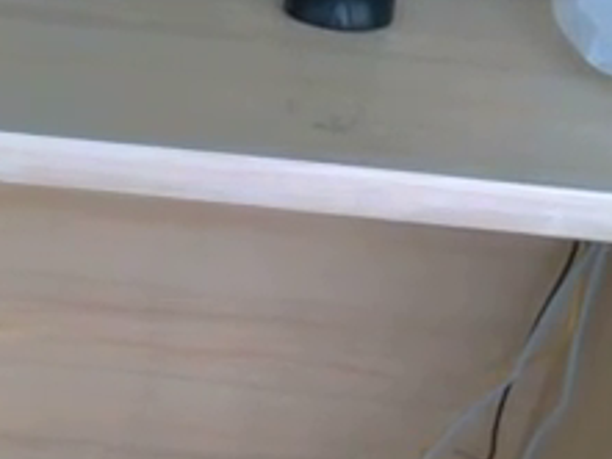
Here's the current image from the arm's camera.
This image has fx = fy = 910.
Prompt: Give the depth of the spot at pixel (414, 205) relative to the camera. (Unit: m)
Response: It's 0.326 m away.

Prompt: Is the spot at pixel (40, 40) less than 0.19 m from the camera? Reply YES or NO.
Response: NO.

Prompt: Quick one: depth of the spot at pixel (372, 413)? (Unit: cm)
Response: 98.1 cm or so.

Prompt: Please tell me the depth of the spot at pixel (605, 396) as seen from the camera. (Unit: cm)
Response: The camera is 82.0 cm from the spot at pixel (605, 396).

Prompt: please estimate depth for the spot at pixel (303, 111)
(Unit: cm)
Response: I'd estimate 34.9 cm.

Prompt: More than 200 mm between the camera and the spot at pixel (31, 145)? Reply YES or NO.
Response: YES.

